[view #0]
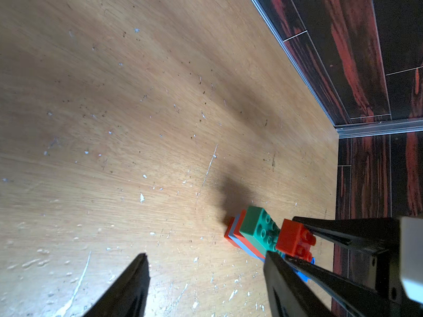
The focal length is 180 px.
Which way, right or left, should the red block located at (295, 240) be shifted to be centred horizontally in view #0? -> left
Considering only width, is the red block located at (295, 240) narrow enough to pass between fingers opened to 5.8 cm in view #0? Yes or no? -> yes
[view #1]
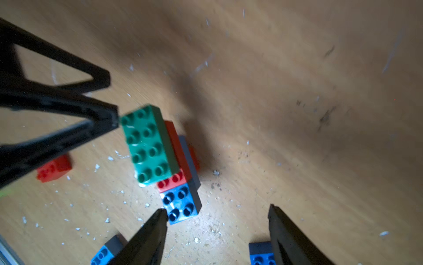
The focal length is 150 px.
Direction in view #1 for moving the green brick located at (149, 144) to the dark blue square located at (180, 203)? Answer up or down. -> down
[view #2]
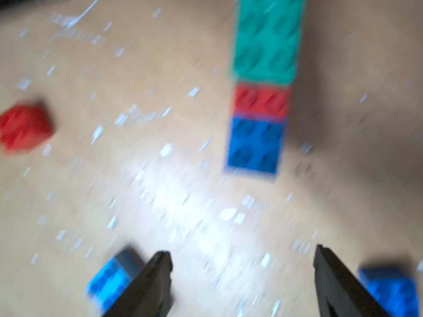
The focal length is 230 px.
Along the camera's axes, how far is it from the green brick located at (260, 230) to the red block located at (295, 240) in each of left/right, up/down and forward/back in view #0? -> 3.1 cm to the right; 0.4 cm down; 1.4 cm back
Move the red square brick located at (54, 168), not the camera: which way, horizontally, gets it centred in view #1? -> right
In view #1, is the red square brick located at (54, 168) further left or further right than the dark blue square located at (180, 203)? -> left
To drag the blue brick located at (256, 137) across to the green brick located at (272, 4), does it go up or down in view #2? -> up
